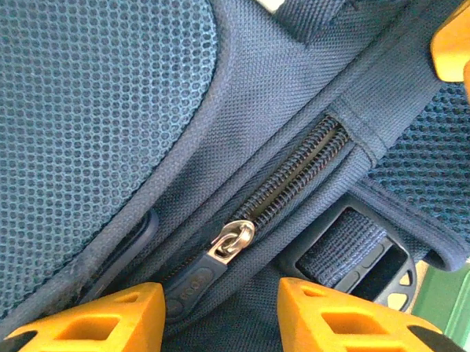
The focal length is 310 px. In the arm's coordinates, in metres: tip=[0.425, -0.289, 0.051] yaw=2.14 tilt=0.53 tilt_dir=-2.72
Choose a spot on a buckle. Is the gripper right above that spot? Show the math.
Buckle: at (360, 265)
Where the gripper would land: (222, 297)
Gap right in the image ≈ 0.041 m
Gap up in the image ≈ 0.009 m
Image right, in the arm's axes = (cos(yaw), sin(yaw)) = (cos(2.14), sin(2.14)) = (-0.539, 0.842)
Image up, in the arm's axes = (-sin(yaw), cos(yaw)) = (-0.842, -0.539)
Move = gap right × image right + gap up × image up = 0.041 × (-0.539, 0.842) + 0.009 × (-0.842, -0.539) = (-0.030, 0.030) m
Target = tip + move = (0.425, -0.289) + (-0.030, 0.030) = (0.395, -0.259) m
Length of the move = √((-0.030)² + 0.030²) = 0.042 m
Lined up (within 0.02 m)? 0.042 ≥ 0.02, so no
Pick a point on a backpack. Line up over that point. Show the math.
Backpack: at (85, 112)
Where the gripper would land: (222, 297)
Gap right in the image ≈ -0.033 m
Gap up in the image ≈ 0.049 m
Image right, in the arm's axes = (cos(yaw), sin(yaw)) = (cos(2.14), sin(2.14)) = (-0.539, 0.842)
Image up, in the arm's axes = (-sin(yaw), cos(yaw)) = (-0.842, -0.539)
Move = gap right × image right + gap up × image up = -0.033 × (-0.539, 0.842) + 0.049 × (-0.842, -0.539) = (-0.023, -0.054) m
Target = tip + move = (0.425, -0.289) + (-0.023, -0.054) = (0.402, -0.343) m
Length of the move = √((-0.023)² + (-0.054)²) = 0.059 m
Already lined up (within 0.02 m)? 0.059 ≥ 0.02, so no
